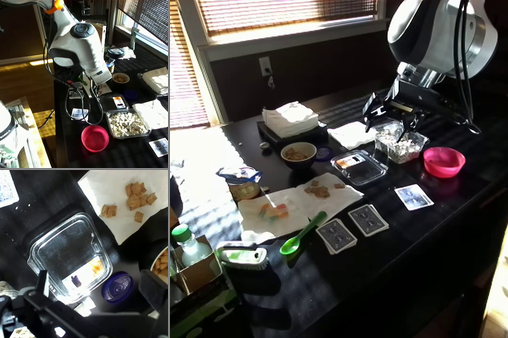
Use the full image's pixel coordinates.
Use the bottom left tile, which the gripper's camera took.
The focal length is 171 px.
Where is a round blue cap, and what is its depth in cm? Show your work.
Pixel: (118, 288)
Edge pixels: (106, 300), (129, 275)
Apparent span = sqrt((129 - 106)**2 + (300 - 275)**2) = 34 px
Actual span ~ 8.5 cm
Depth = focal length * actual span / apparent span = 171 * 8.5 / 34 = 42.8 cm
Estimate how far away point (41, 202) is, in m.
0.261
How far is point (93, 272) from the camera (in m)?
0.368
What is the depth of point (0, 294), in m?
0.269
